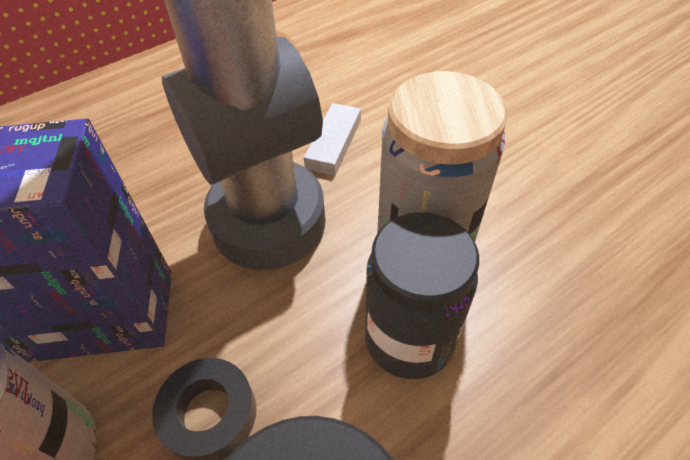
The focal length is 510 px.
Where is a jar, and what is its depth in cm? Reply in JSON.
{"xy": [418, 292], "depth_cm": 25.6}
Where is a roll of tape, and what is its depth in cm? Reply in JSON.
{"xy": [182, 394], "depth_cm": 32.0}
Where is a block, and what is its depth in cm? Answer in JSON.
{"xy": [333, 139], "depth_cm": 45.8}
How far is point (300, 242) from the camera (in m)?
0.38
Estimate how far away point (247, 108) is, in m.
0.29
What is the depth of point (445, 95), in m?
0.28
